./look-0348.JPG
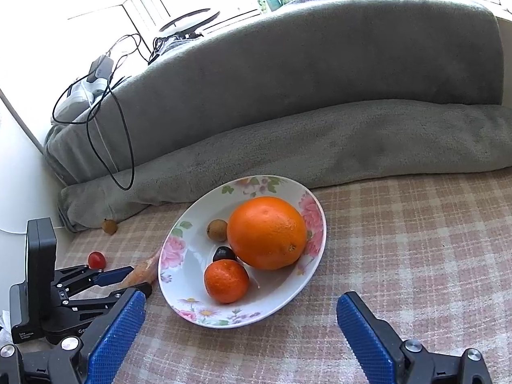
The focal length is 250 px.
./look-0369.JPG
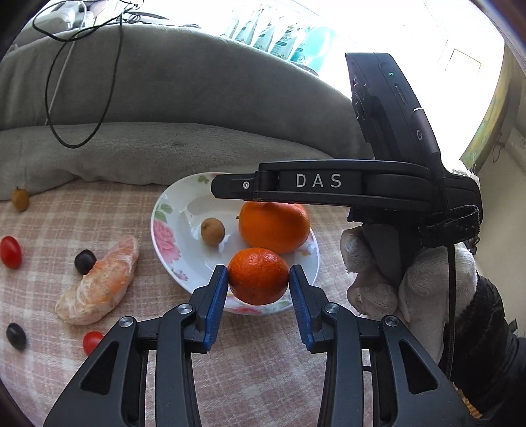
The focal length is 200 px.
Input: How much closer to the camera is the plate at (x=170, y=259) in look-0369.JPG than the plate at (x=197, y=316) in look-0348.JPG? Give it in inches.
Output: 2.2
